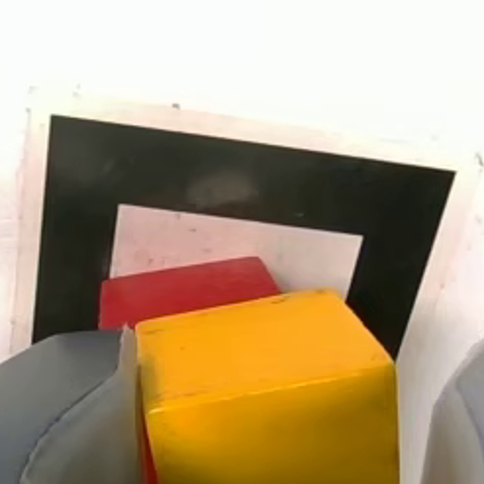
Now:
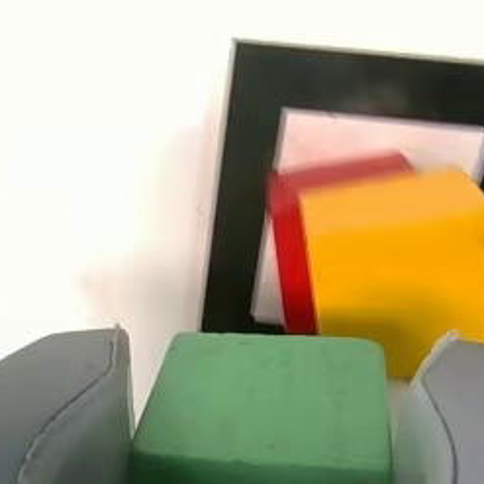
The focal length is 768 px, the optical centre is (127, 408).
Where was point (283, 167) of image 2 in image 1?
[118, 275]
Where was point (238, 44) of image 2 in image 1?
[53, 117]
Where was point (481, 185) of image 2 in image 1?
[355, 306]
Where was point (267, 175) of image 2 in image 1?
[100, 284]
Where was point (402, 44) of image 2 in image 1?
[260, 129]
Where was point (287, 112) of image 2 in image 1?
[123, 210]
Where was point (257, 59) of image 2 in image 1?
[79, 137]
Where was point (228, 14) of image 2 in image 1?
[39, 79]
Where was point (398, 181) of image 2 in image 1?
[263, 313]
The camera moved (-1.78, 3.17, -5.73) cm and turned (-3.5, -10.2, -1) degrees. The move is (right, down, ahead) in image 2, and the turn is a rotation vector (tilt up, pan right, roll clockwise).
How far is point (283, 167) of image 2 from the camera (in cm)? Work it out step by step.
In image 1: (118, 275)
Lens distortion: small
With the camera's turn undone = (118, 275) rotated by (3.5, 10.2, 1) degrees = (260, 225)
Shift in y = 225 - 167 = 58 px
Pixels from centre = 225 - 408 = -183 px
Depth = (focal length · move down - pixels from centre · move ahead) / shift = (768 · 3.17 - (-183) · (-5.73)) / 58 = (2434.56 - 1048.59) / 58 = 1385.97 / 58 = 23.9 cm
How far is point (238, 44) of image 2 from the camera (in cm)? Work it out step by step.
In image 1: (53, 117)
Lens distortion: small
With the camera's turn undone = (53, 117) rotated by (3.5, 10.2, 1) degrees = (196, 62)
Shift in x = 196 - 238 = -42 px
Pixels from centre = 196 - 127 = 69 px
Depth = (focal length · move right - pixels from centre · move ahead) / shift = (768 · (-1.78) - 69 · (-5.73)) / (-42) = (-1367.04 - (-395.37)) / (-42) = -971.67 / (-42) = 23.1 cm
